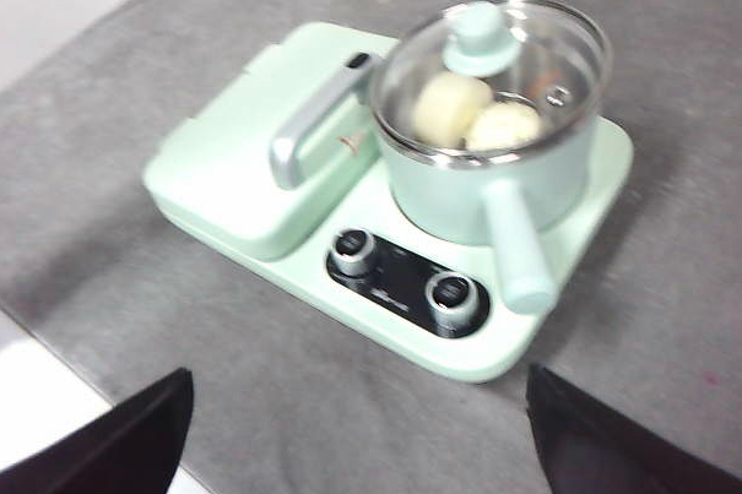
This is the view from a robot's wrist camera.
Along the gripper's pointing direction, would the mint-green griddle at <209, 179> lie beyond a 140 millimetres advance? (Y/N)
Y
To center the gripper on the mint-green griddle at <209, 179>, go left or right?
left
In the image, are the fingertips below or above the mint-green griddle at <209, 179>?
below
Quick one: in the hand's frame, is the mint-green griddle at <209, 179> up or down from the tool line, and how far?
37 millimetres down
